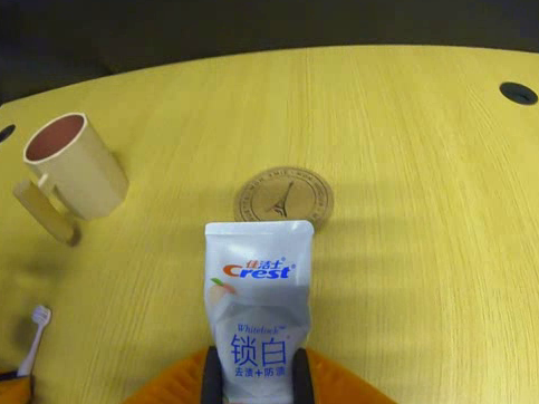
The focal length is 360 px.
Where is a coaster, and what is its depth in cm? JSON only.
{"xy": [284, 196], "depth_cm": 35.5}
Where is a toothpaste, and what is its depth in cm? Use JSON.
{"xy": [259, 301], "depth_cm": 13.8}
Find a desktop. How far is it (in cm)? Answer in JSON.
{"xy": [487, 257], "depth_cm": 26.1}
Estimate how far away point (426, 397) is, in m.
0.20
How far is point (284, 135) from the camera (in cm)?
42.2
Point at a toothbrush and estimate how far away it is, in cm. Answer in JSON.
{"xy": [41, 317], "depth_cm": 29.0}
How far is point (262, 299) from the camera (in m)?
0.14
